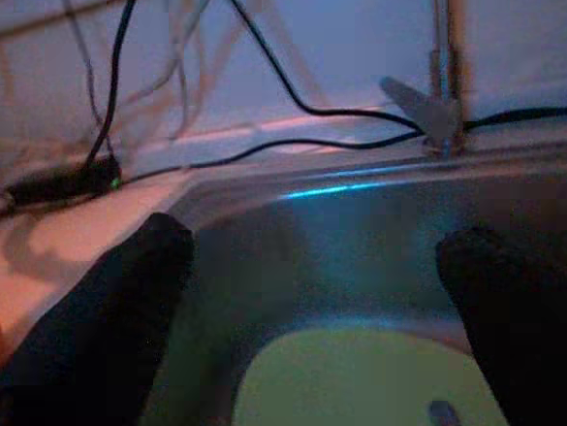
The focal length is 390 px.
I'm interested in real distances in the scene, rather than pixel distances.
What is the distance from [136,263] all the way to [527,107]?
15.78 inches

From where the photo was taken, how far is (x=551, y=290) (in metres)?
0.068

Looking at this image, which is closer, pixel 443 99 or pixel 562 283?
pixel 562 283

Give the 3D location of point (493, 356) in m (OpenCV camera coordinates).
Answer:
(0.042, 0.029, 0.076)

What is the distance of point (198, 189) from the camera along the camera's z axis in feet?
1.353

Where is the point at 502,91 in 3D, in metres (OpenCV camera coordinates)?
(0.211, -0.117, 0.361)

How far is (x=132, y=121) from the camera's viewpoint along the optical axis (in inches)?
18.89

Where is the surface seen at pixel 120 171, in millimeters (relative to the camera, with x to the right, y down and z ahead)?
(-214, -55, 508)

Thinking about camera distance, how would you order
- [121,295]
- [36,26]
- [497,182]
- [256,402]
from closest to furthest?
[121,295], [497,182], [256,402], [36,26]

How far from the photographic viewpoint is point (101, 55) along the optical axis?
43.6 centimetres

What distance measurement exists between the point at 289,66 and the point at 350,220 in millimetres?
173

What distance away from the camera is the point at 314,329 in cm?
39.6

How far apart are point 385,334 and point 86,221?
0.331 meters

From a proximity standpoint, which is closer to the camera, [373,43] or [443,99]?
[443,99]

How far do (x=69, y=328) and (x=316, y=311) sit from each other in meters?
0.350

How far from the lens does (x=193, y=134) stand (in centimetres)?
47.6

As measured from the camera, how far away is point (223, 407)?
13.50 inches

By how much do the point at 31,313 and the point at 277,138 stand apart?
0.286 m

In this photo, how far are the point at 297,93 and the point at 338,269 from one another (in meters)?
0.188

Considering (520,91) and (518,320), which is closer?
(518,320)

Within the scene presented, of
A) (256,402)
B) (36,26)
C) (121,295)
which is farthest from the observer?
(36,26)

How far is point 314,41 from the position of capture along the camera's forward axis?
372mm

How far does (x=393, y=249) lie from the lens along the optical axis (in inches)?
13.89
